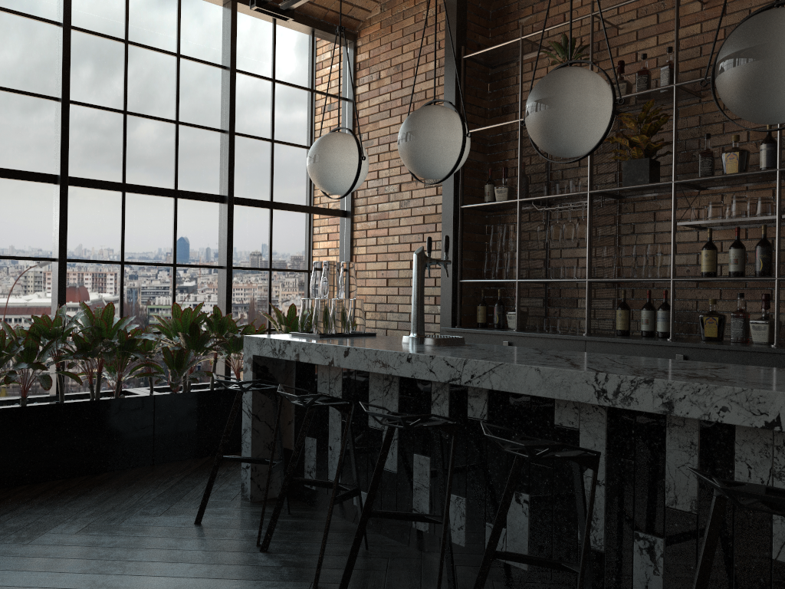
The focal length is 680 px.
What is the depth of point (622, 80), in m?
4.365
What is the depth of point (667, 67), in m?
4.143
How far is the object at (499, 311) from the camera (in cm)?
511.1
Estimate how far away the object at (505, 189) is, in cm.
510.6
